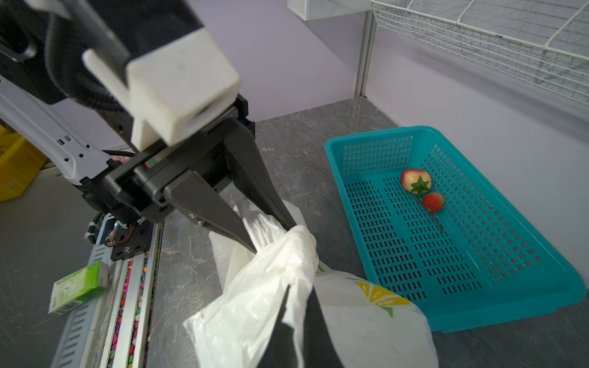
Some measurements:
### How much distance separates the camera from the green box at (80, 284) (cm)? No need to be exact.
Around 37 centimeters.

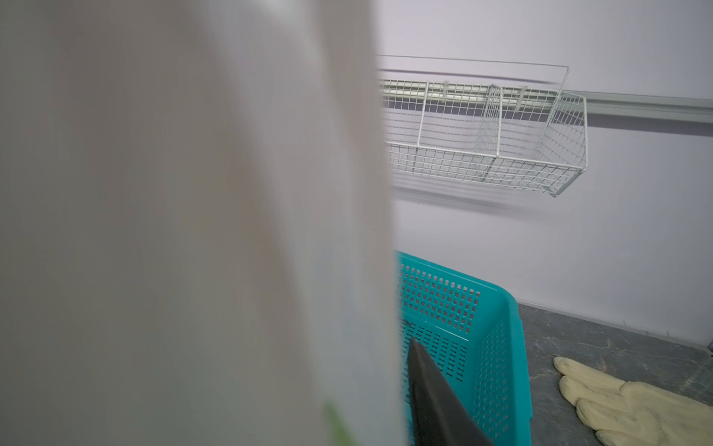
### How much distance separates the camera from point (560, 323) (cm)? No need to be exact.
Around 51 centimeters.

